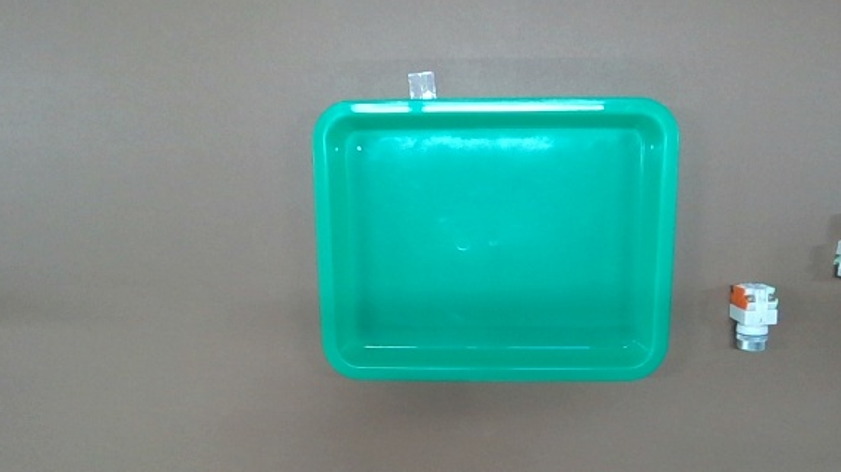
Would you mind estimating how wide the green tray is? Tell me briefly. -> 326 mm or so.
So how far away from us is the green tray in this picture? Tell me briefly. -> Estimated at 550 mm.
